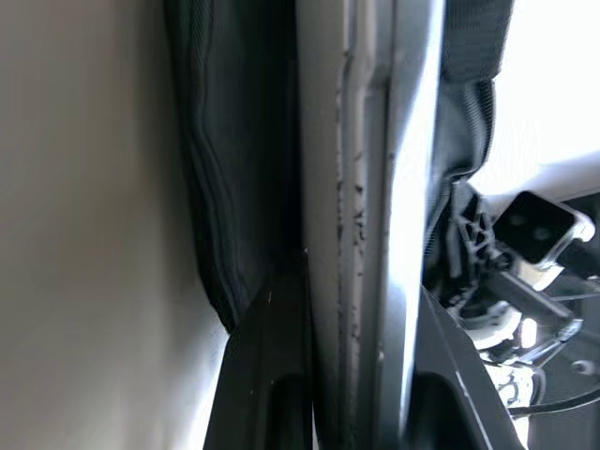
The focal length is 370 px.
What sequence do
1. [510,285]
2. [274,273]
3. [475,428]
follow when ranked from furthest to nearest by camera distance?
[510,285], [274,273], [475,428]

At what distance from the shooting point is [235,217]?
3.51 inches

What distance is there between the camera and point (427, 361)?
0.06m

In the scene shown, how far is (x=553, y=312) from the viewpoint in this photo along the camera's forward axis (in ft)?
0.60

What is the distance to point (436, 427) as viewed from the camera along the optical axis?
0.200ft

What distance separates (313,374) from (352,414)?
0.01m

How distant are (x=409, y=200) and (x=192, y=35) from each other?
5.6 cm

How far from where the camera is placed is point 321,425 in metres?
0.07

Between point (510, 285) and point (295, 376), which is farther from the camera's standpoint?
point (510, 285)

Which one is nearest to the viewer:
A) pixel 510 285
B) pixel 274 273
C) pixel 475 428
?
pixel 475 428

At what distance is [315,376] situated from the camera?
0.07 metres

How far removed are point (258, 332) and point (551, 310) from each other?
183 mm

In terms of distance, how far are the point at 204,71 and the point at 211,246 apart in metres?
0.04

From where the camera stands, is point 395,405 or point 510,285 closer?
point 395,405

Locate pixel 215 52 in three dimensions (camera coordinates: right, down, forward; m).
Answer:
(-0.018, -0.036, 0.076)

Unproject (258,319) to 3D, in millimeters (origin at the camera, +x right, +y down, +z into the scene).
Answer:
(-8, 18, 68)

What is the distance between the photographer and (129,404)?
9.4 centimetres

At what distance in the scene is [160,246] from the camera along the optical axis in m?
0.10

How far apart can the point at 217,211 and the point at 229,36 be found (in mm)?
38

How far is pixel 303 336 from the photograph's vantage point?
64 mm

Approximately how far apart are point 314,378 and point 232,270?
3.7 centimetres

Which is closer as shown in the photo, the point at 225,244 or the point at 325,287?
the point at 325,287

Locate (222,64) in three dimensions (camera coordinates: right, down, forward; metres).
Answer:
(-0.016, -0.034, 0.078)
